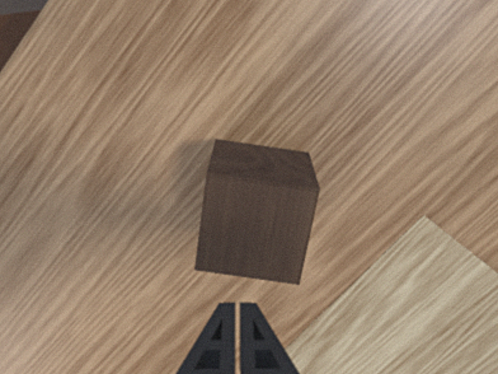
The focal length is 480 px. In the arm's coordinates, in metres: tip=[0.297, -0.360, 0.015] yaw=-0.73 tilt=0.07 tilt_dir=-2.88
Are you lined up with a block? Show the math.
Block: at (257, 211)
Going straight down, the gripper lands at: (242, 231)
Error right in the image ~ 0.005 m
Error up in the image ~ 0.007 m
Image right, in the arm's axes = (cos(yaw), sin(yaw)) = (cos(-0.73), sin(-0.73)) = (0.745, -0.667)
Image up, in the arm's axes = (-sin(yaw), cos(yaw)) = (0.667, 0.745)
Move = error right * image right + error up * image up = 0.005 * (0.745, -0.667) + 0.007 * (0.667, 0.745) = (0.008, 0.002) m
Target = tip + move = (0.297, -0.360) + (0.008, 0.002) = (0.305, -0.358) m
Length of the move = sqrt(0.008**2 + 0.002**2) = 0.008 m
Lined up (within 0.02 m)? 0.008 < 0.02, so yes
